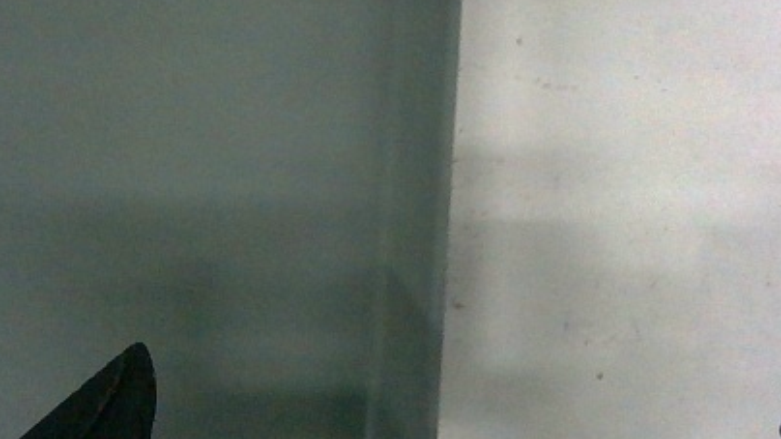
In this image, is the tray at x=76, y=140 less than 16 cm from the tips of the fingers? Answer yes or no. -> yes
